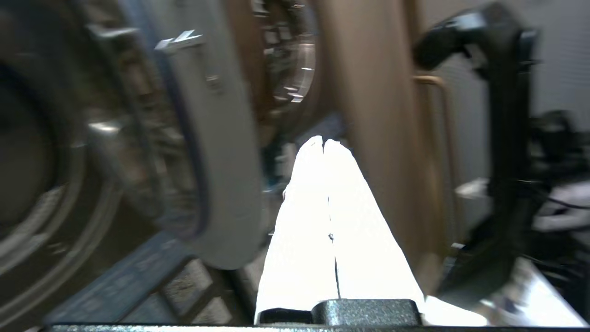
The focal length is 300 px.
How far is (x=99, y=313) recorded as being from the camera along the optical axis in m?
0.541

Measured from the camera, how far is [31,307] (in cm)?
47.6

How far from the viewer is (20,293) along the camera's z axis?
47.0 centimetres
